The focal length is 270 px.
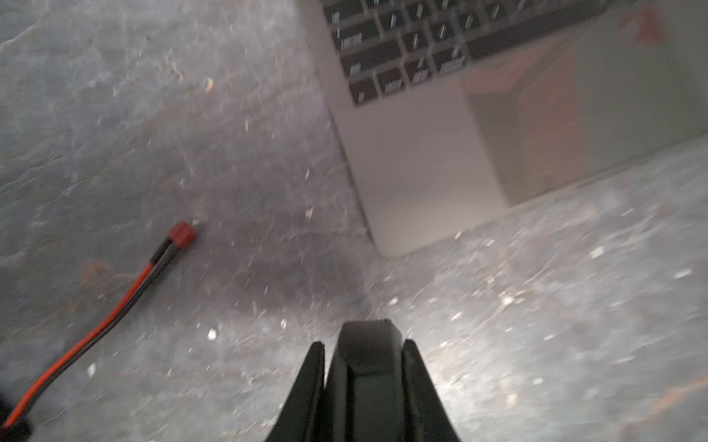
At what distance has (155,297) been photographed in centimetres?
17.8

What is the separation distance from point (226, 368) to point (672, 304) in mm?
277

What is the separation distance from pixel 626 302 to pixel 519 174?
0.318 ft

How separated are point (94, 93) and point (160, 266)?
0.413ft

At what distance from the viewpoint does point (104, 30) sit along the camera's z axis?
19.1cm

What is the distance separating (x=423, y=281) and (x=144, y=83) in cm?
22.8

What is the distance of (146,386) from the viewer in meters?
0.176

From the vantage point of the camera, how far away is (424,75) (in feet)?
0.583

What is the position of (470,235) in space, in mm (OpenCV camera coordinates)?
(74, 8, 172)

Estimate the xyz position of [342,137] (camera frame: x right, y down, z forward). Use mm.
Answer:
(-8, -52, 178)

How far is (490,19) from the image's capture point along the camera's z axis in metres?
0.175

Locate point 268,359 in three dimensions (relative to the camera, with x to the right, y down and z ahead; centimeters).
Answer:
(-5.2, 8.0, 17.3)

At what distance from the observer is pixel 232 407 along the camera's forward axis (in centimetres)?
17.3

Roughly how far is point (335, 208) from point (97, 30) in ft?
0.690

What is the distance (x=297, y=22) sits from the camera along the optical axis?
183mm

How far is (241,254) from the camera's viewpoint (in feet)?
0.583

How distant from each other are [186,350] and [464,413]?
174 mm

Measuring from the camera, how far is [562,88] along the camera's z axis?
17.4 cm
